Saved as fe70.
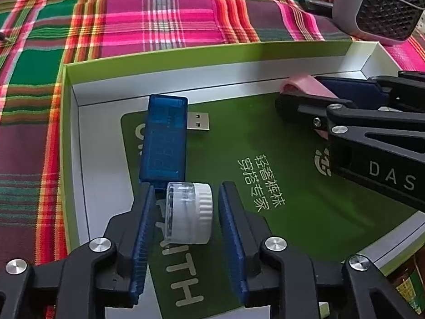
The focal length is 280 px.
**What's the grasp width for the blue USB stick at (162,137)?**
0.8 inches

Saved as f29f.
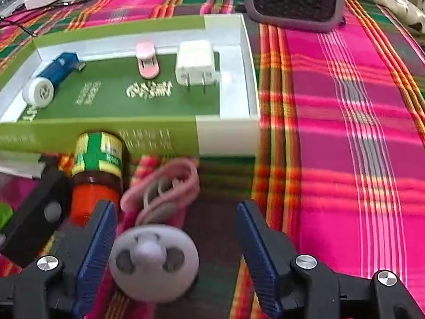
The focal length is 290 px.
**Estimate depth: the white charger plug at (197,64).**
9.0 inches

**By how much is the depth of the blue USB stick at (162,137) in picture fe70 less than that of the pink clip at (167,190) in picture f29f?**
1.0 inches

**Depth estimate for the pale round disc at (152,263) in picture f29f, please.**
5.0 inches

